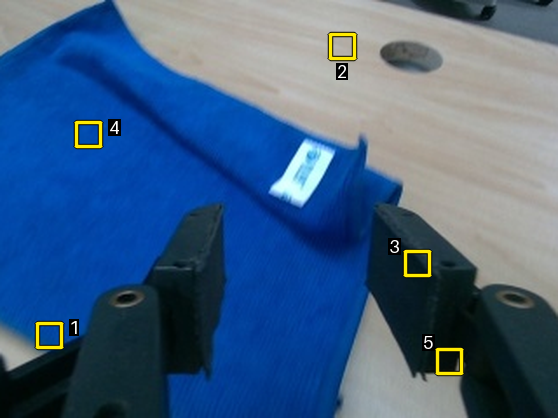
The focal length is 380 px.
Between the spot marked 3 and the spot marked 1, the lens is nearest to the spot marked 3.
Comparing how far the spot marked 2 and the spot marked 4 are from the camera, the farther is the spot marked 2.
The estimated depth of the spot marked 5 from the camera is 3.0 in.
